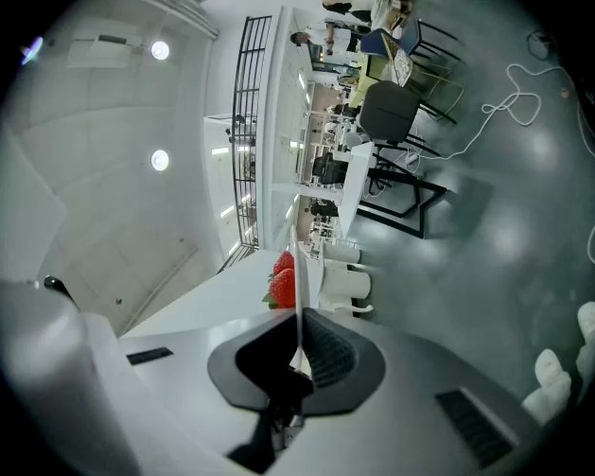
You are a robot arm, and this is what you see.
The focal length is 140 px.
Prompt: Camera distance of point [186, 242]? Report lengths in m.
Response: 4.87 metres

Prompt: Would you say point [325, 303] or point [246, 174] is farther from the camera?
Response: point [246, 174]

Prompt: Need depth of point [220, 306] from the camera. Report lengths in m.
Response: 1.87 metres

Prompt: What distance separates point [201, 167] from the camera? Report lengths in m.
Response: 4.36 metres

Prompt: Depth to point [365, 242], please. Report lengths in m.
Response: 2.47 metres

